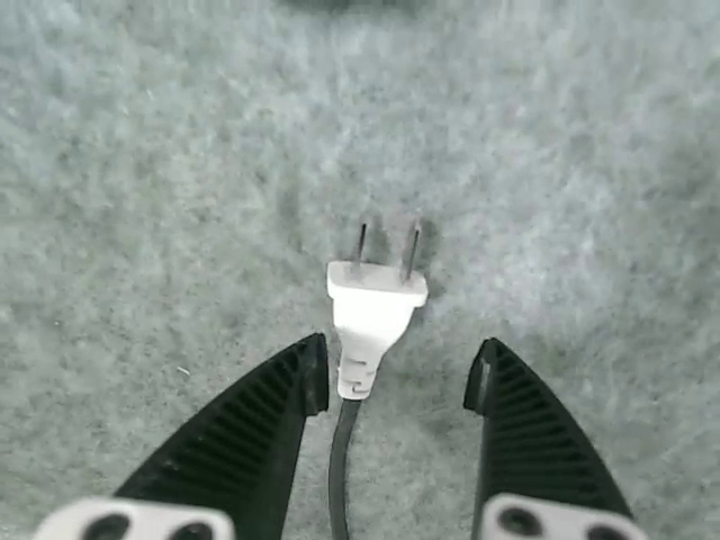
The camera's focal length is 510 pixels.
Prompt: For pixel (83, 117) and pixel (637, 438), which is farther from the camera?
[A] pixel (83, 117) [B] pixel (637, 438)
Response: [B]

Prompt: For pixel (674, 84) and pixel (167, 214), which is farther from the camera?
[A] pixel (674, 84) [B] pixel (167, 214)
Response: [B]

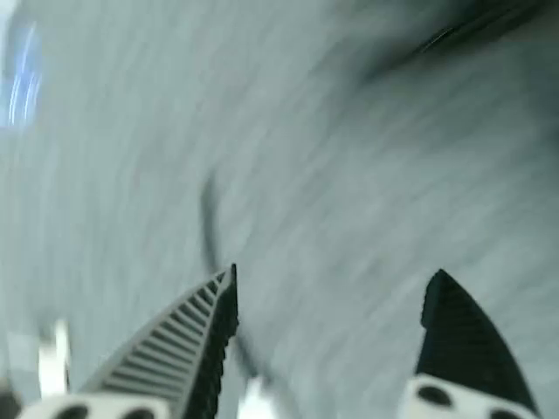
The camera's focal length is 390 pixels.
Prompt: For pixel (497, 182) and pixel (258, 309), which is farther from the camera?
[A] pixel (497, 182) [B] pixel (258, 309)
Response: [B]

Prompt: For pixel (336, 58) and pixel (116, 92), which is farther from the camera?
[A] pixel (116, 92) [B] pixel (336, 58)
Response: [A]

